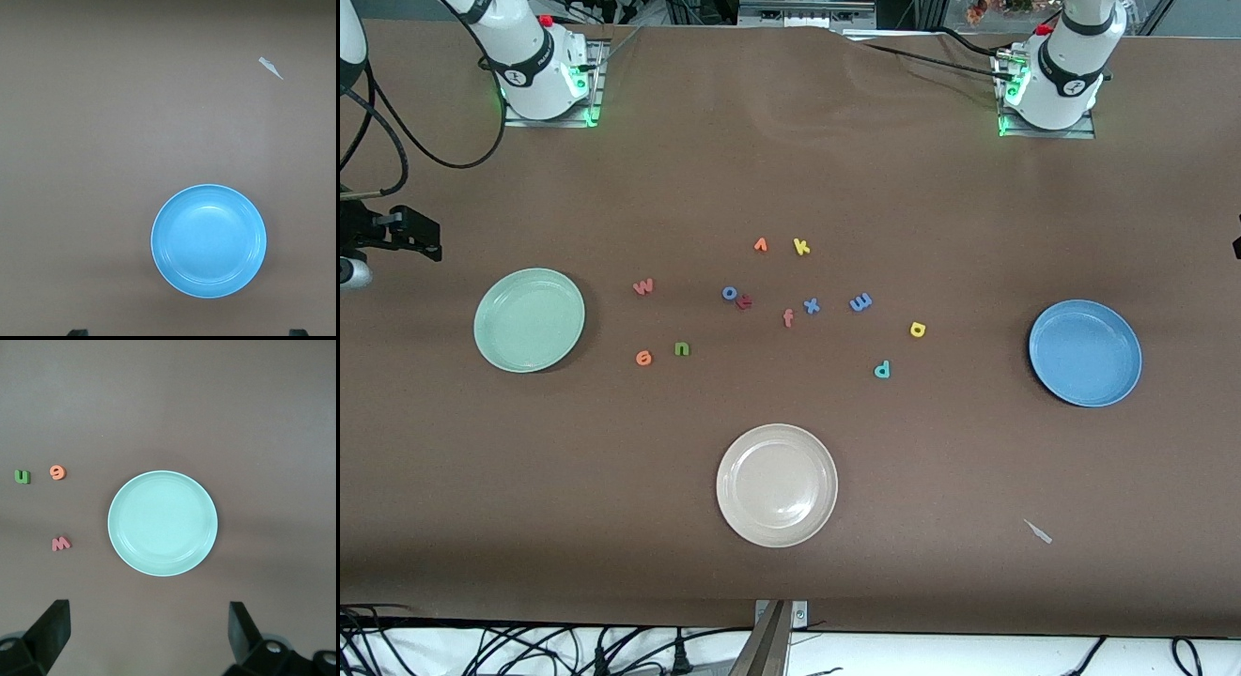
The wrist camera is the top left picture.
Does the blue plate seen at (208, 241) fit in 0.09 metres of space side to side? (yes/no)
Answer: No
